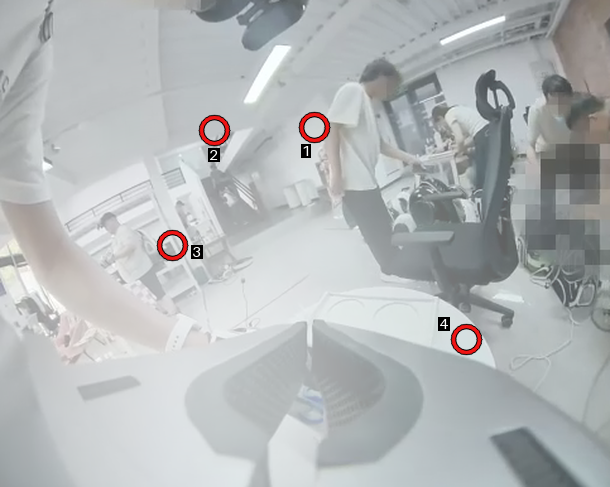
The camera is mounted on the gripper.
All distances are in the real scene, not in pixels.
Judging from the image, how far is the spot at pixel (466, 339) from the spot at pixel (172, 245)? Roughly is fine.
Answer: 11 ft
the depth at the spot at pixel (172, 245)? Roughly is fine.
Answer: 9 ft
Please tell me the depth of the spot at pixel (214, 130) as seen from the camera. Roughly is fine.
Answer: 10 ft
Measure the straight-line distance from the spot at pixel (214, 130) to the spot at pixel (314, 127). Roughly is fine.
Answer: 7 ft
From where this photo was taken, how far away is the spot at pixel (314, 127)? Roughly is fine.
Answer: 13 ft
